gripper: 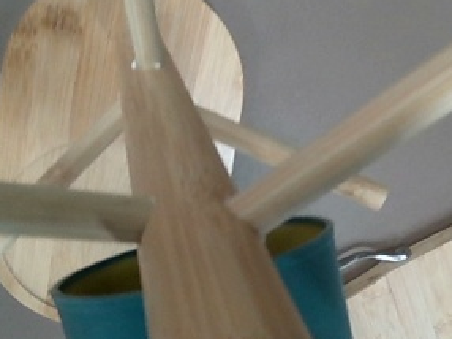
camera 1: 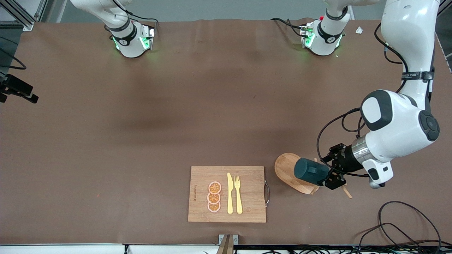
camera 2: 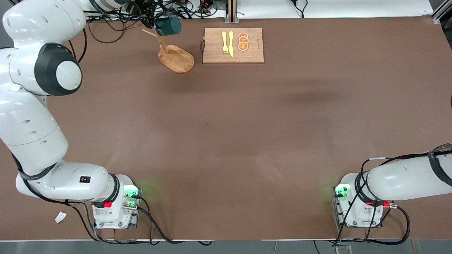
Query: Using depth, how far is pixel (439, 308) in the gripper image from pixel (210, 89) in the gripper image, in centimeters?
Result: 24.0cm.
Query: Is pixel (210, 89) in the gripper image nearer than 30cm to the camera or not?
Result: No.
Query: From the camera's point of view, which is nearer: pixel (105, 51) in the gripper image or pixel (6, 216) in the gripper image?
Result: Pixel (6, 216) in the gripper image.
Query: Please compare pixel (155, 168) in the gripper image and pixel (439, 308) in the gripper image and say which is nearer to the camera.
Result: Pixel (155, 168) in the gripper image.
